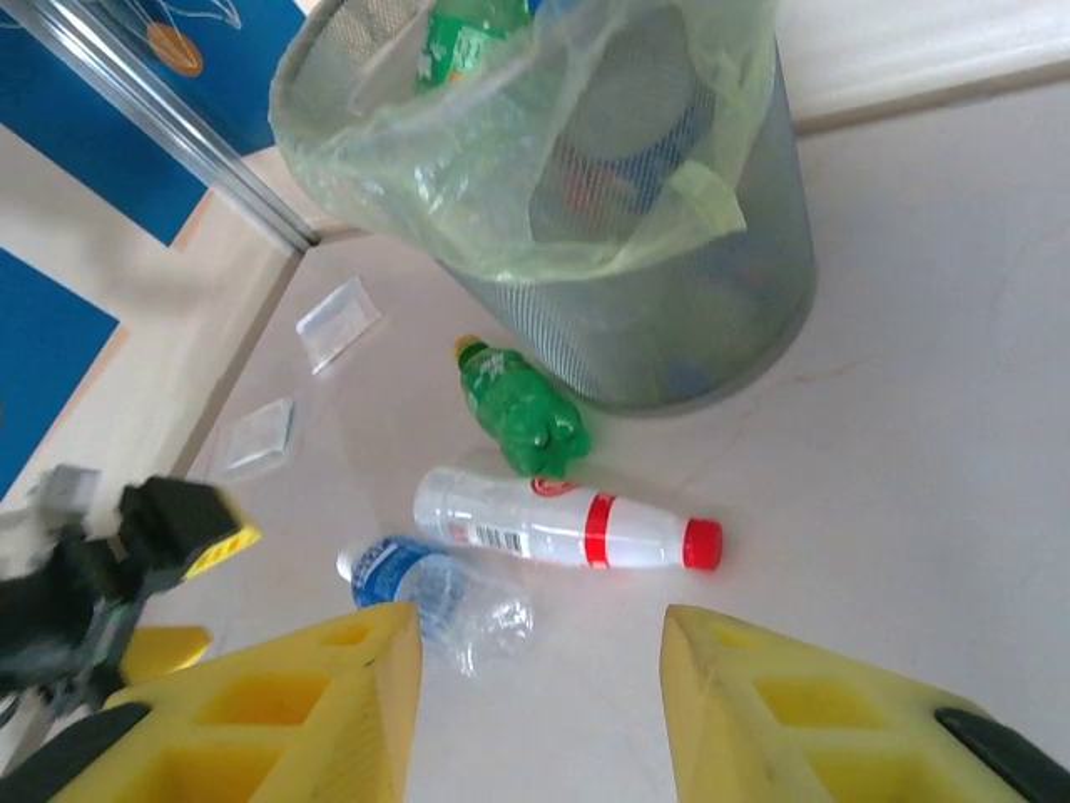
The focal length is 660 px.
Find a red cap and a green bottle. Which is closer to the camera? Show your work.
Red cap: pixel (704, 536), depth ≈ 37.4 cm
Green bottle: pixel (537, 427), depth ≈ 44.9 cm
Depths: 37.4 < 44.9
Answer: red cap
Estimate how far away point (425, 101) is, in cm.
23.0
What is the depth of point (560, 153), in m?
0.237
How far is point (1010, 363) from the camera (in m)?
0.364
